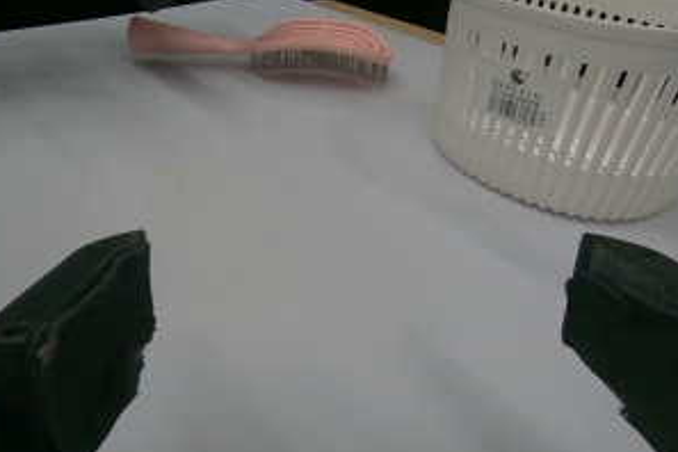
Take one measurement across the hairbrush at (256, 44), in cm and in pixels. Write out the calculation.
Physical size ≈ 23.0 cm
Edge pixels: (128, 33), (391, 56)
Apparent size = sqrt((391 - 128)^2 + (56 - 33)^2) = 264 px
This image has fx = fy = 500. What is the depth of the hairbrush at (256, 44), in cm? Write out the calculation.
Distance from the camera = focal length * physical size / apparent size = 500 * 23.0 / 264 = 43.6 cm
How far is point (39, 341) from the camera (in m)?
0.060
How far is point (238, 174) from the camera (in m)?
0.296
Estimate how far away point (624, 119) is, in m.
0.228
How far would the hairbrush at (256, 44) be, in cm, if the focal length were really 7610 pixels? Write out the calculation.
Distance from the camera = focal length * physical size / apparent size = 7610 * 23.0 / 264 = 663.0 cm
